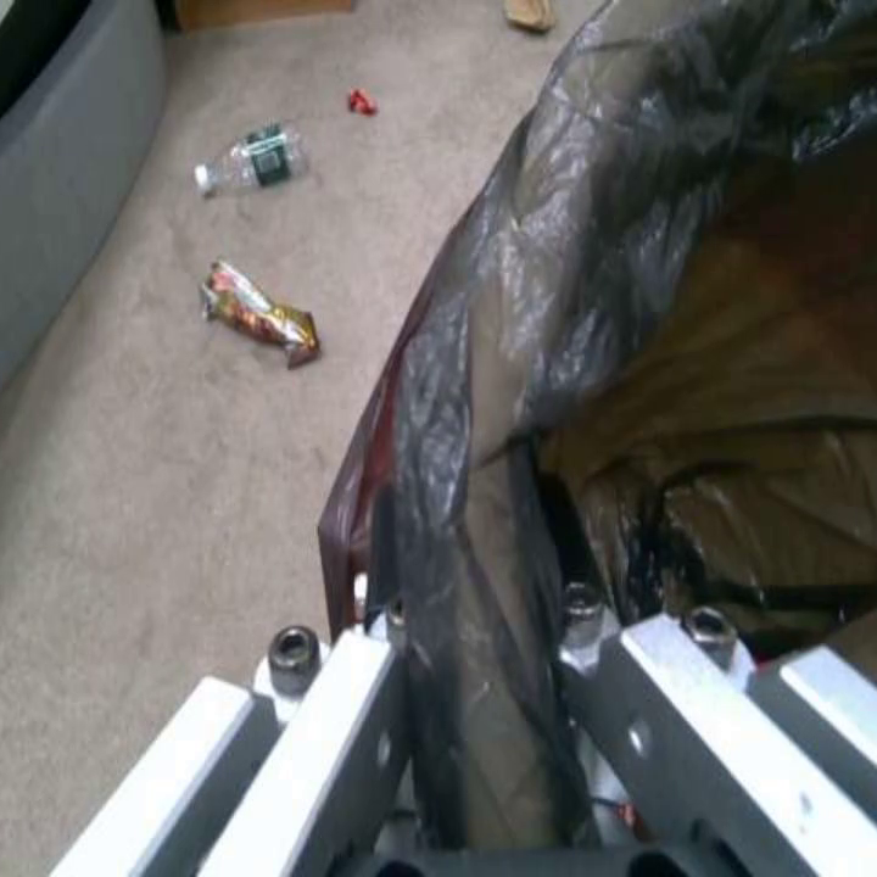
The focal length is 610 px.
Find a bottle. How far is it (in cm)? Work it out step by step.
Pixel: (269, 156)
Endpoints: (196, 183), (303, 142)
Apparent size = √((303 − 196)² + (183 − 142)²) = 115 px
Actual size ≈ 19.2 cm
Distance from the camera = focal length × actual size / apparent size = 610 × 19.2 / 115 = 101.8 cm
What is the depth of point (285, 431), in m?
0.714
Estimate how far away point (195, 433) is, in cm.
72.7
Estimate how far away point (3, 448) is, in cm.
73.9
